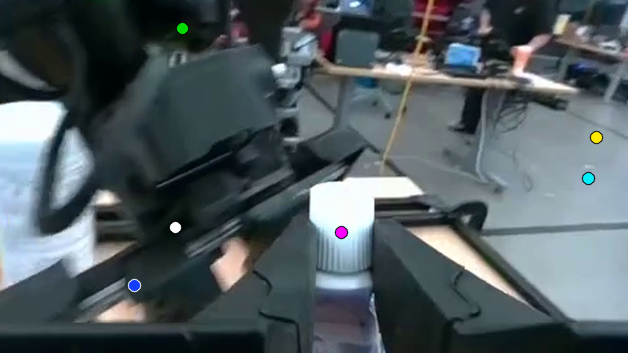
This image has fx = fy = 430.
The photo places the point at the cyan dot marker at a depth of 3.60m.
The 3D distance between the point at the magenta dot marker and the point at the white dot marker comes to 0.10m.
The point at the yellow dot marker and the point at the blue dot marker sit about 5.55m from each other.
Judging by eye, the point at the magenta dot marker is 0.10m from the camera.
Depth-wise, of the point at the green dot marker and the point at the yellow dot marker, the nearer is the point at the green dot marker.
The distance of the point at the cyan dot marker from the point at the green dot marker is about 4.10m.
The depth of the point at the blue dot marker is 0.16m.
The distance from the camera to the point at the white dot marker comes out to 0.18m.
